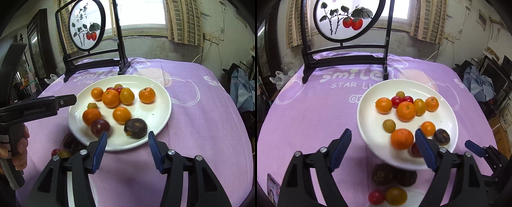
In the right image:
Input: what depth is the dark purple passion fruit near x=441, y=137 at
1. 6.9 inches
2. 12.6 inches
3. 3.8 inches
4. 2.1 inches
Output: 1
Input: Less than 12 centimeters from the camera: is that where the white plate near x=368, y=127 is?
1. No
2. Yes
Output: 1
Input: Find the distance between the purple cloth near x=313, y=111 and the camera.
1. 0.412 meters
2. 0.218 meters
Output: 2
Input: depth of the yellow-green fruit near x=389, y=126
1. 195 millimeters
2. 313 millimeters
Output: 1
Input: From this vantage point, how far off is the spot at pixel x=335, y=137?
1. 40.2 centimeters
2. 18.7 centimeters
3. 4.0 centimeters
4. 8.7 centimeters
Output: 2
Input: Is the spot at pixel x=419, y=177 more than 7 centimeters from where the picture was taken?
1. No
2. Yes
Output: 2
